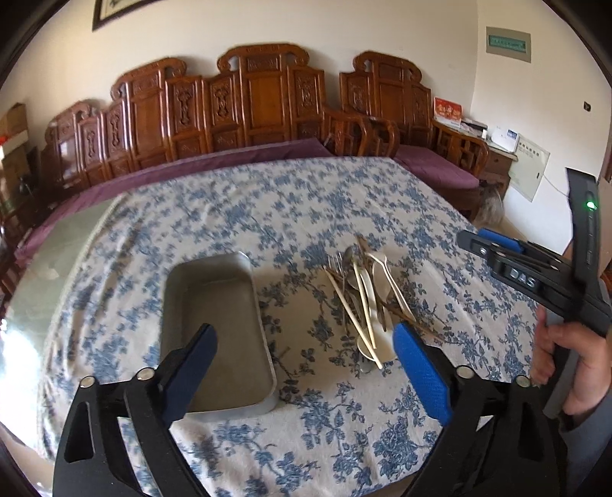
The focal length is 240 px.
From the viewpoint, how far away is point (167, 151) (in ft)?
3.569

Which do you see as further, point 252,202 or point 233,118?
point 233,118

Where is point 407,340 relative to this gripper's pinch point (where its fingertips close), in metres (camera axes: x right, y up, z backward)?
(0.049, -0.004, 0.031)

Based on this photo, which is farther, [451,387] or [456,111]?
[456,111]

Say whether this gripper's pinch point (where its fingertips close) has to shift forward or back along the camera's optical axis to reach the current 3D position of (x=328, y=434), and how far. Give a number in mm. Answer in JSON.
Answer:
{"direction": "forward", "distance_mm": 67}

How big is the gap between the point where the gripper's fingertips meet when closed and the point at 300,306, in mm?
193

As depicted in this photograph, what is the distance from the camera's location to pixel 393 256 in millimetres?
398

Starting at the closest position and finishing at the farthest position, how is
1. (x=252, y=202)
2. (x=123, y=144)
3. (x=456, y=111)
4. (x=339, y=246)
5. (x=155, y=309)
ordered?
1. (x=155, y=309)
2. (x=339, y=246)
3. (x=252, y=202)
4. (x=123, y=144)
5. (x=456, y=111)

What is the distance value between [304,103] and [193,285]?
1.253 meters

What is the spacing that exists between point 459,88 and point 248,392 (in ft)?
7.289

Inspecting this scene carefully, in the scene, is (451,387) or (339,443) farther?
(339,443)

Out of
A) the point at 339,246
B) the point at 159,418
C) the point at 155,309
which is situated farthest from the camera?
the point at 339,246

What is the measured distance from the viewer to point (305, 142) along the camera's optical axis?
3.948ft

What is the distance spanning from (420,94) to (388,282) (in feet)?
5.261

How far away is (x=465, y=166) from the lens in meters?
1.117

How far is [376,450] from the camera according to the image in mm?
180

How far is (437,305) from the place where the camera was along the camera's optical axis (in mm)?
319

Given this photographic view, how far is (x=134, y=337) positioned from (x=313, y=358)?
0.858ft

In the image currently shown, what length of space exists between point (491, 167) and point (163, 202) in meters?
1.793

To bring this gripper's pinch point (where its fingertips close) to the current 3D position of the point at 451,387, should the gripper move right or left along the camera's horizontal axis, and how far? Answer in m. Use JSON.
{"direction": "right", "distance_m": 0.051}

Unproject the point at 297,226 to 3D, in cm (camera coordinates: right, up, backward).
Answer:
(-1.6, 6.5, -45.3)

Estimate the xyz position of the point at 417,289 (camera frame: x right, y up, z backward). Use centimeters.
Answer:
(17.8, -4.7, -34.3)

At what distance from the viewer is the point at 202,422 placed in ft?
0.644

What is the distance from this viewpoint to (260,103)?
1088 mm

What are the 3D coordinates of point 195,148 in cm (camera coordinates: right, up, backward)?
(-62.7, 63.6, -112.9)

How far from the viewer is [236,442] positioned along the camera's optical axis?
18.6 cm

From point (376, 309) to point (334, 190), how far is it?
1.201ft
